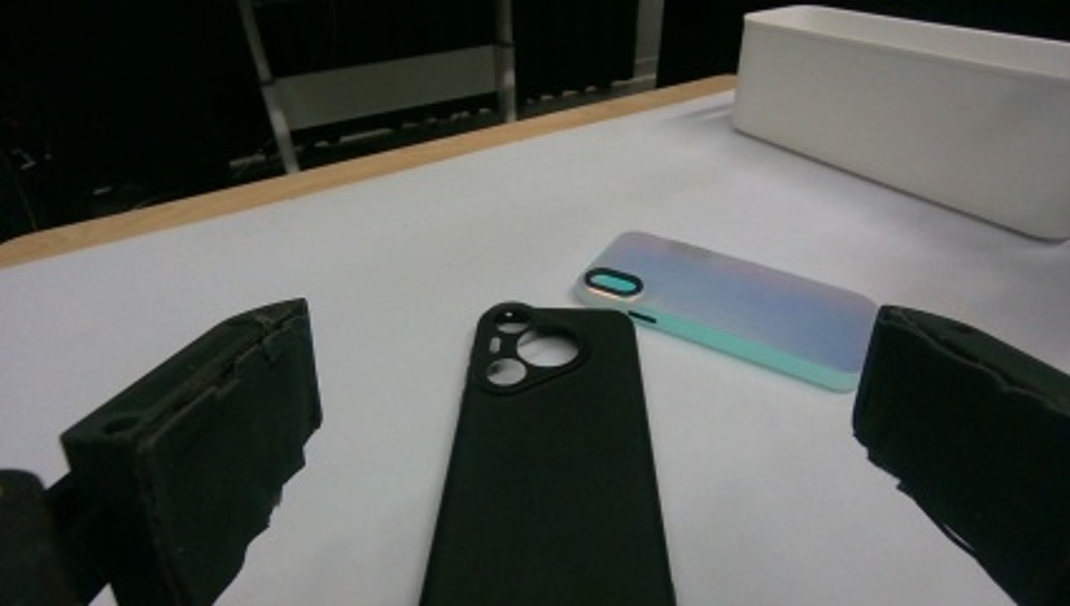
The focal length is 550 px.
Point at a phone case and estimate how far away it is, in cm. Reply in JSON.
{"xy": [548, 528], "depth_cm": 18.3}
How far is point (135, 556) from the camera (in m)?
0.060
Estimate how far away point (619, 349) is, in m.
0.255
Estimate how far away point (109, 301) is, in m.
0.305
